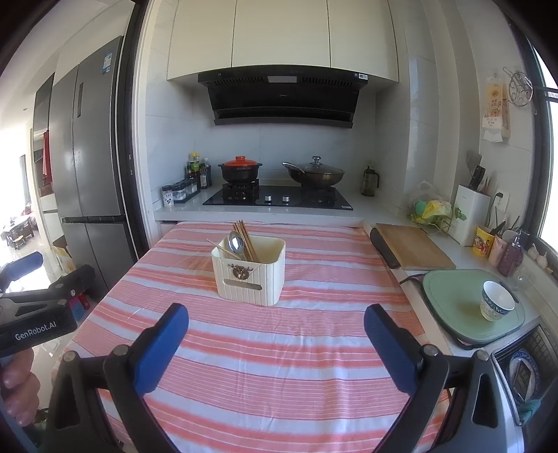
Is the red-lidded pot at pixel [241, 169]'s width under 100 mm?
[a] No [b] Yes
a

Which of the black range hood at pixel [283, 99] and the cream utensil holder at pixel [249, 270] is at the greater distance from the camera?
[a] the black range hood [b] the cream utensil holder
a

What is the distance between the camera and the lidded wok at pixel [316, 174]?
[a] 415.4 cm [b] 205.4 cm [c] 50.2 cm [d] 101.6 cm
d

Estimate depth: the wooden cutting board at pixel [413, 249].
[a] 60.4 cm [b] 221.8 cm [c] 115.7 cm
a

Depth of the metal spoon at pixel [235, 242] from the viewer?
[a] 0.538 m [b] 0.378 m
a

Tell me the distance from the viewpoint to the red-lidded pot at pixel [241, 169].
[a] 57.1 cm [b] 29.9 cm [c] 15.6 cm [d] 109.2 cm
d

